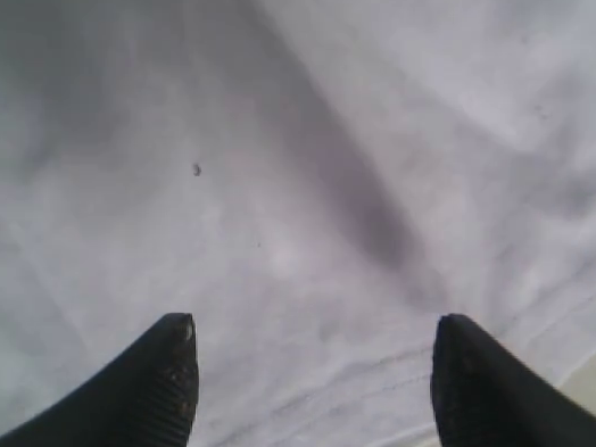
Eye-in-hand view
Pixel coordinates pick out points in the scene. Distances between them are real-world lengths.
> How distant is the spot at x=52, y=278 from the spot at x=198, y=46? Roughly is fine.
8 centimeters
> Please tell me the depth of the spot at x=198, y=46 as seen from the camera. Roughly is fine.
15 centimeters
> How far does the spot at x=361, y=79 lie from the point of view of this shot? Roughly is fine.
16 centimeters
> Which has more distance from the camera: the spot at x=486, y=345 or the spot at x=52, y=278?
the spot at x=52, y=278
